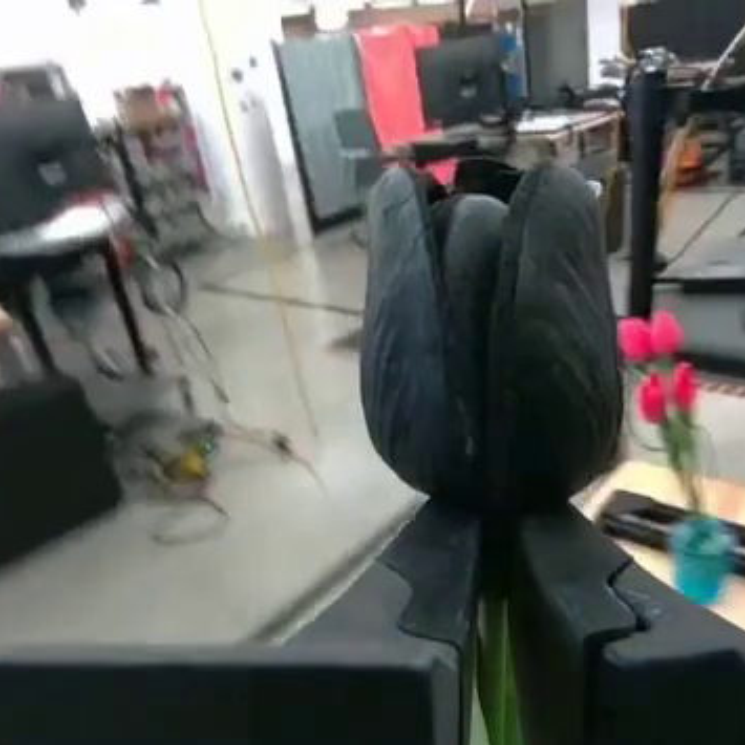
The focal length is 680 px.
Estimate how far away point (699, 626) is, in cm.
6.1
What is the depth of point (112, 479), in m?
2.66
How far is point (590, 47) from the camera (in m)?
5.40
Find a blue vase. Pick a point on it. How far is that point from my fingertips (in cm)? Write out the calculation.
Where the fingertips would meet: pixel (484, 503), depth ~ 11.0 cm
Blue vase: pixel (701, 542), depth ~ 75.3 cm
Ahead = object depth - fingertip depth = 75.3 - 11.0 = 64.3 cm
Right of the fingertips ~ 30.2 cm
Down from the fingertips ~ 15.7 cm
Distance = sqrt(ahead**2 + right**2 + down**2) = sqrt(64.3**2 + 30.2**2 + 15.7**2) = 72.8 cm
